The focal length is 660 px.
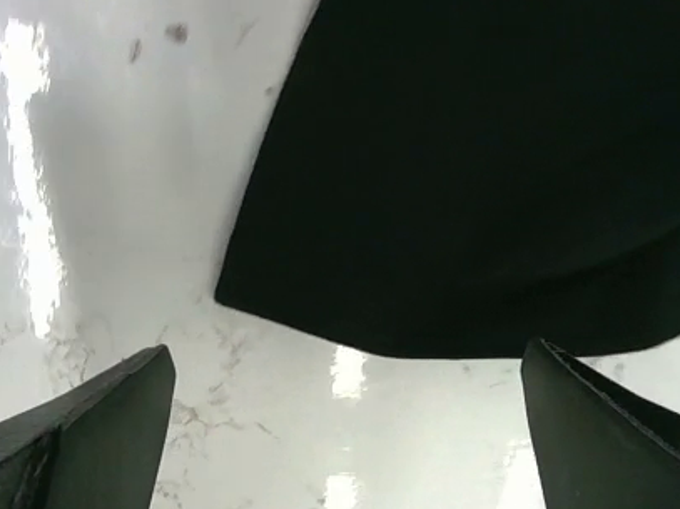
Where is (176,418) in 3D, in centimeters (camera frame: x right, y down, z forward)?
(-5.1, 5.1, 20.1)

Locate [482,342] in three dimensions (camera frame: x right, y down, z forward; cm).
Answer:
(4.7, 2.9, 21.5)

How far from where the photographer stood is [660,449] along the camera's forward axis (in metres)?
0.086

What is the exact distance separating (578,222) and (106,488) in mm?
159

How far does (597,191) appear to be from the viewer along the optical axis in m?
0.206

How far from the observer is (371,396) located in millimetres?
217

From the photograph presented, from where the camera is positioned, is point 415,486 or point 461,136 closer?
point 461,136

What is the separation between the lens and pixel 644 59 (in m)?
0.200

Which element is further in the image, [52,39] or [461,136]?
[461,136]

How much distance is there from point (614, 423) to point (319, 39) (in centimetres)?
12.3

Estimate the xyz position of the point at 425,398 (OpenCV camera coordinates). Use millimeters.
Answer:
(29, 49, 223)

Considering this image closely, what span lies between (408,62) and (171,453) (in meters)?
0.138

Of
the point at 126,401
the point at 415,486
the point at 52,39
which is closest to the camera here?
the point at 126,401

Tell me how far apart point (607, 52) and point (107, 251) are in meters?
0.157

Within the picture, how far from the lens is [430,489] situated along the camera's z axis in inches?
9.29

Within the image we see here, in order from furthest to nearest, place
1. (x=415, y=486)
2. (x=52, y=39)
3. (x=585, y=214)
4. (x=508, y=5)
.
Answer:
(x=415, y=486) → (x=585, y=214) → (x=508, y=5) → (x=52, y=39)

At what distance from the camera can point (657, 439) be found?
0.292 feet

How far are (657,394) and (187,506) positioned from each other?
0.181 meters

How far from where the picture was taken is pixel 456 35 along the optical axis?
18.5 cm

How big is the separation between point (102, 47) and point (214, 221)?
53 millimetres

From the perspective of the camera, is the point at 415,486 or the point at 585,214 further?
the point at 415,486

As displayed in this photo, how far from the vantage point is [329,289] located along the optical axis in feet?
0.649

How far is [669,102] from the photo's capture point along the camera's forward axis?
0.206 meters
